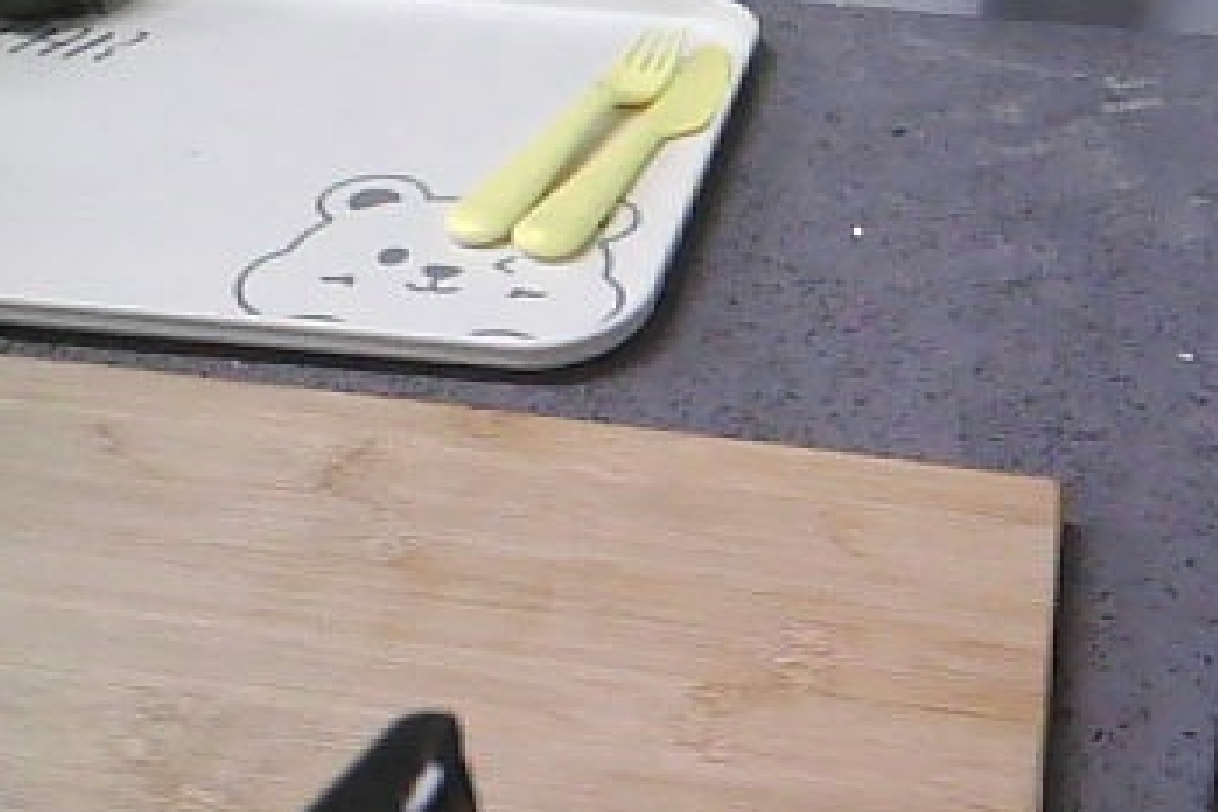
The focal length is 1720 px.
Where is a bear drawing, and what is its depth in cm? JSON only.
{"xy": [372, 264], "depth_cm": 52.4}
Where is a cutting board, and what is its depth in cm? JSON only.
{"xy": [33, 687], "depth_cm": 35.4}
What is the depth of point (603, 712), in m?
0.352
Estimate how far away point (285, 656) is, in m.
0.364
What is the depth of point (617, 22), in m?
0.682
